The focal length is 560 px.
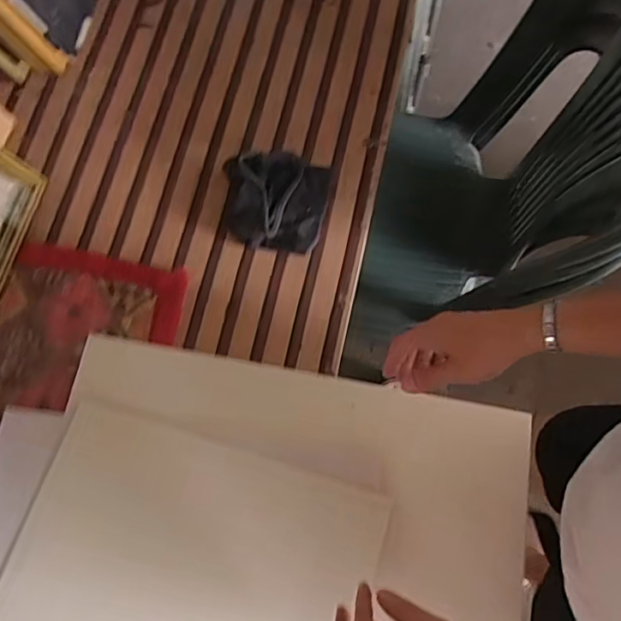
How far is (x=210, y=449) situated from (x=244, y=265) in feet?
0.743

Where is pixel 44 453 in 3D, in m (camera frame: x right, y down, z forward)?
(-0.293, 0.159, 0.627)

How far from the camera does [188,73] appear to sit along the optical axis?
2.578 ft

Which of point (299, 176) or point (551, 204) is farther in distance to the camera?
point (551, 204)

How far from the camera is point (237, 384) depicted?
2.106 ft

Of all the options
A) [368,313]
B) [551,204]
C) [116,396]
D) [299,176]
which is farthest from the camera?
[368,313]

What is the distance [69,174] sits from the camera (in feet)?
2.546

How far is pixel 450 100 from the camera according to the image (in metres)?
1.688

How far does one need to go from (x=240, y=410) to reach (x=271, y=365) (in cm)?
6.3

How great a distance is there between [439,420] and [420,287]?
394 mm

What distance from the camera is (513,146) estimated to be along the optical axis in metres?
1.716

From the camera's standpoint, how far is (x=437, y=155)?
1048 mm

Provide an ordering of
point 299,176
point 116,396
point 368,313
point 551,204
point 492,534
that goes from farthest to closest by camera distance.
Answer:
point 368,313
point 551,204
point 299,176
point 116,396
point 492,534

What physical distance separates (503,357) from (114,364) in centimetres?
42.3

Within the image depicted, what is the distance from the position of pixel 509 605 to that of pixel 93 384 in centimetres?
49.7

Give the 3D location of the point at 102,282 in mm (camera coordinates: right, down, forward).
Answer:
(-249, -32, 687)

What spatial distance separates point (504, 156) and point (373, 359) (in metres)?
0.851

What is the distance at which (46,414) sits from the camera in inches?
24.89

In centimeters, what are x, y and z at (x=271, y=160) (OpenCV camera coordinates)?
(-4.7, -18.4, 70.6)

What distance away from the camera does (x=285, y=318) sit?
0.671 m

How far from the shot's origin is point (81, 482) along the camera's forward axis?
0.620m

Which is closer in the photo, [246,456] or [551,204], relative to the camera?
[246,456]

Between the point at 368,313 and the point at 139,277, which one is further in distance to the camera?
the point at 368,313
